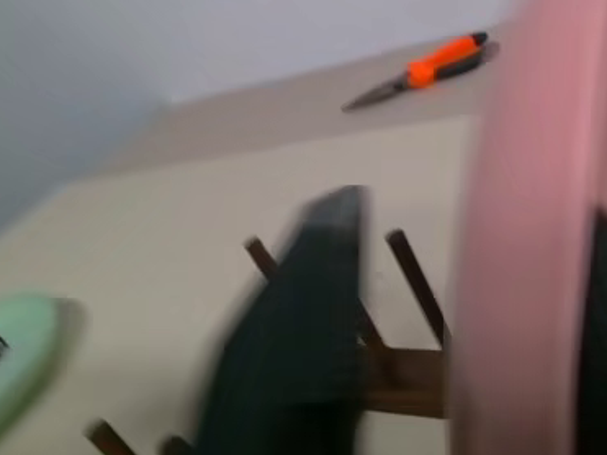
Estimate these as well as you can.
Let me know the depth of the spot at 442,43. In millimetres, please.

688

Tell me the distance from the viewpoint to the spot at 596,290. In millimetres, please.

65

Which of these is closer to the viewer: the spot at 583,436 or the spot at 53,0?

spot at 583,436

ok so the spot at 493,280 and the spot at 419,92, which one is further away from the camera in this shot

spot at 419,92

